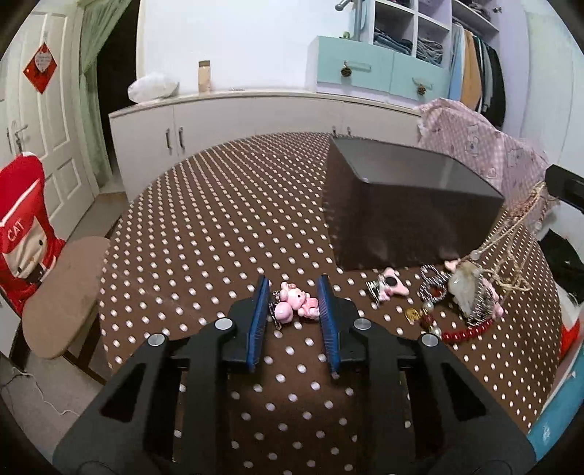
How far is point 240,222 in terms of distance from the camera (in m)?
0.19

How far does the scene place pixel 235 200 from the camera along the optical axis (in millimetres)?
217

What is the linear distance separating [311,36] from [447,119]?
0.88 metres

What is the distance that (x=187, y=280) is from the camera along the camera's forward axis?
0.448 feet

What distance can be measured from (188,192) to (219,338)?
0.20m

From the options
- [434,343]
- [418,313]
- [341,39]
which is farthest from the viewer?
[341,39]

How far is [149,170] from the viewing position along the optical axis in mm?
945

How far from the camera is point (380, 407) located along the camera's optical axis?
0.04m

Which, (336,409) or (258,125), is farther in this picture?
(258,125)

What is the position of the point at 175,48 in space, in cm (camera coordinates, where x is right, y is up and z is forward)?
(-73.1, 110.2, 92.5)

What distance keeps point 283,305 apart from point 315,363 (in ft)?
0.12

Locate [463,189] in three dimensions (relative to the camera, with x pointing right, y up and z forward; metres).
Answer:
(0.114, 0.025, 0.119)

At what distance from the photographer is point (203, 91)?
103.2cm

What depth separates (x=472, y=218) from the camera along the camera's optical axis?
0.422ft

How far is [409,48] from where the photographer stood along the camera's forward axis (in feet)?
2.46

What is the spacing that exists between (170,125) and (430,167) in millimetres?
1033

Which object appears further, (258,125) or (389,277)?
(258,125)
